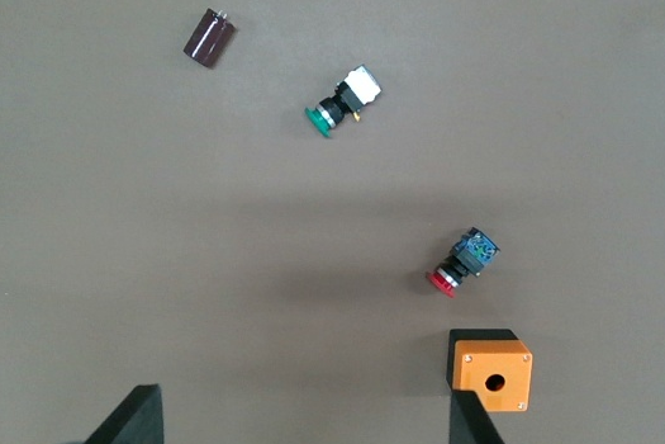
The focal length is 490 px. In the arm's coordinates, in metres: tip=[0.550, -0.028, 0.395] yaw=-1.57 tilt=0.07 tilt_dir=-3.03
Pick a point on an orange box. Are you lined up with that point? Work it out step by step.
Orange box: pixel (489, 363)
Going straight down, the gripper lands at: (326, 209)
Gap right in the picture ≈ 0.176 m
Gap up in the picture ≈ -0.165 m
Picture right, in the arm's axes = (cos(yaw), sin(yaw)) = (cos(-1.57), sin(-1.57)) = (0.001, -1.000)
Picture up, in the arm's axes = (-sin(yaw), cos(yaw)) = (1.000, 0.001)
Move = gap right · picture right + gap up · picture up = 0.176 · (0.001, -1.000) + (-0.165) · (1.000, 0.001) = (-0.165, -0.176) m
New position = tip + move = (0.550, -0.028) + (-0.165, -0.176) = (0.385, -0.204) m
Distance to move = √((-0.165)² + (-0.176)²) = 0.241 m
Lined up (within 0.02 m)? 0.241 ≥ 0.02, so no
